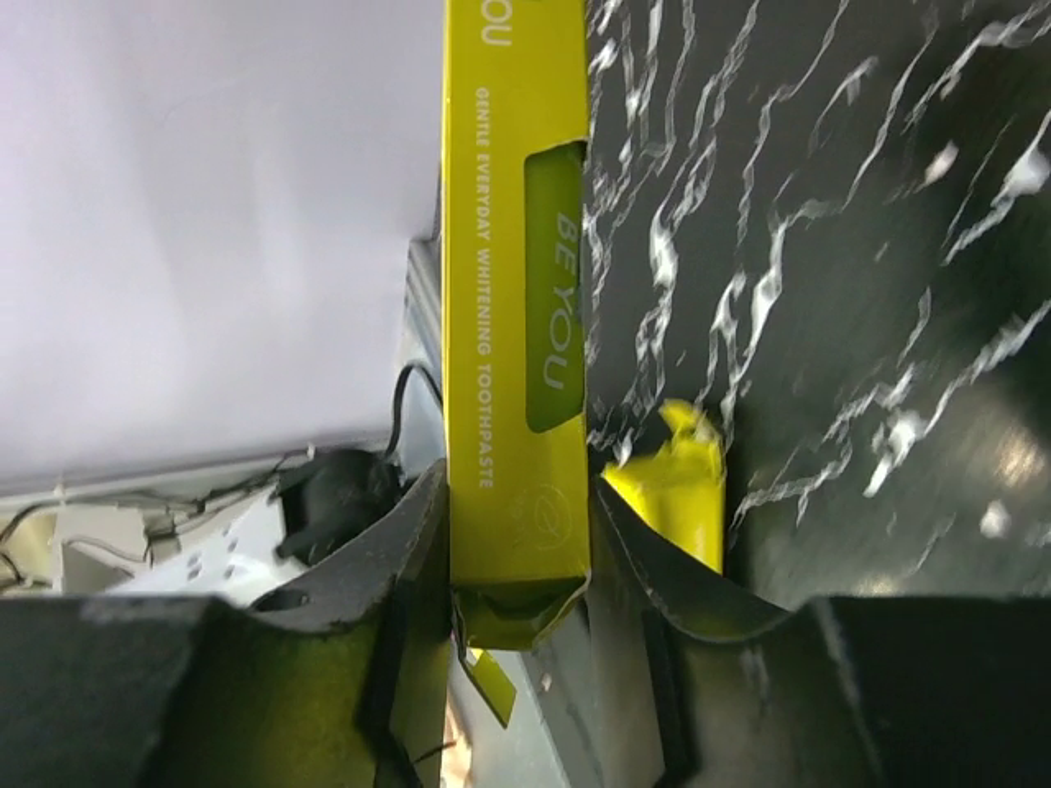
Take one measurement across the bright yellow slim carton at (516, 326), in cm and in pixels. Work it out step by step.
Actual size: about 3.0 cm
Endpoints: (442, 326), (583, 326)
Size in the image = 583 - 442 = 141 px
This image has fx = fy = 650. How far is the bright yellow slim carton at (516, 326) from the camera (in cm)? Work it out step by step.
Distance from the camera = focal length * actual size / size in the image = 650 * 3.0 / 141 = 13.8 cm
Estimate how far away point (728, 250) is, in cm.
23.5
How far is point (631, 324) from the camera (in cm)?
30.2
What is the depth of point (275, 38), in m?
0.497
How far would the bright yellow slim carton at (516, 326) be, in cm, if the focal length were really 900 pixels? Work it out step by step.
Distance from the camera = focal length * actual size / size in the image = 900 * 3.0 / 141 = 19.1 cm
